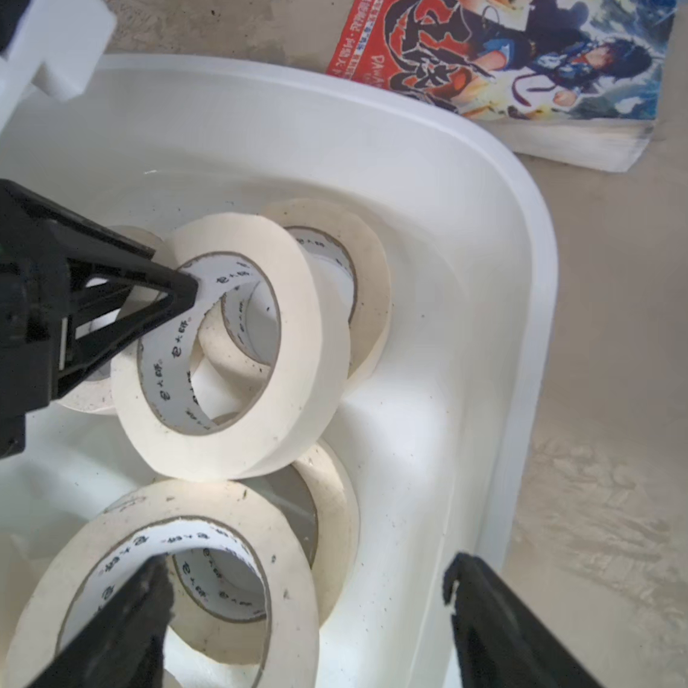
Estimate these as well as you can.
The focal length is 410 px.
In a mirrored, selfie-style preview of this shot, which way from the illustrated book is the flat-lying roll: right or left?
Right.
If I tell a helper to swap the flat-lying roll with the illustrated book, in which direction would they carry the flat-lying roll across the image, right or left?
Right.
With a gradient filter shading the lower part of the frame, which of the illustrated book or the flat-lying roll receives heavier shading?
The flat-lying roll.
